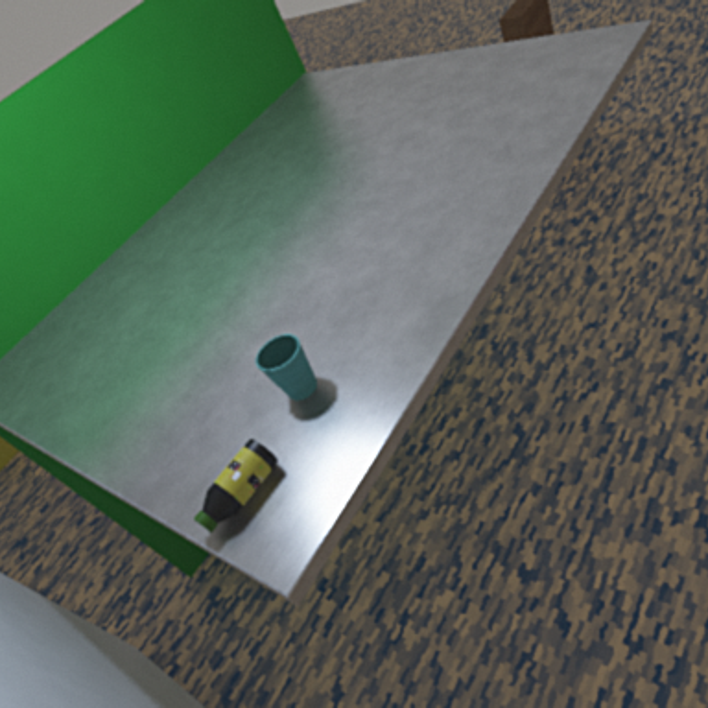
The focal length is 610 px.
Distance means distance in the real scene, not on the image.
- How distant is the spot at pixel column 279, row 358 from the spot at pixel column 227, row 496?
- 225 millimeters
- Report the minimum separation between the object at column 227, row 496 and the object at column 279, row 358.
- 91 millimeters
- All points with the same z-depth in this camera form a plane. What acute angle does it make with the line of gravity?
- 40°
